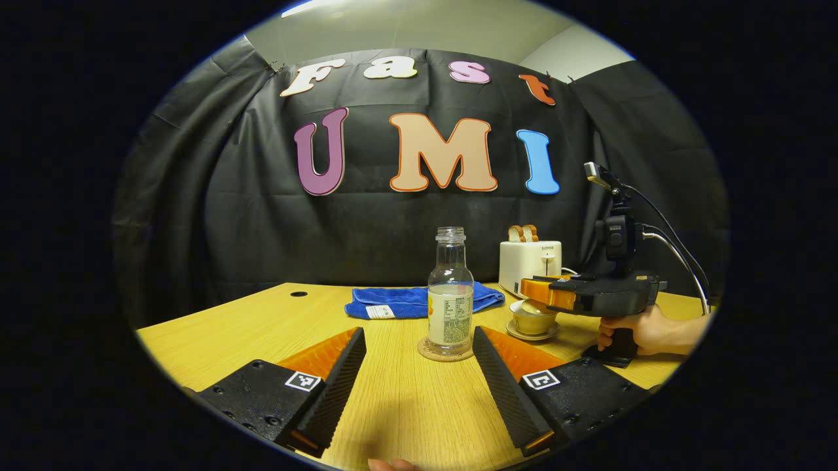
- Give me the depth of the bottle. Measure in centimetres.
- ~23.9 cm
- is the bottle over 9 cm wide
(Y/N)
- N
- distance camera the blue cloth
Measure in centimetres.
- ~49.3 cm
- I want to know how far the round cork coaster is from the camera. Measure in centimetres.
- ~27.8 cm
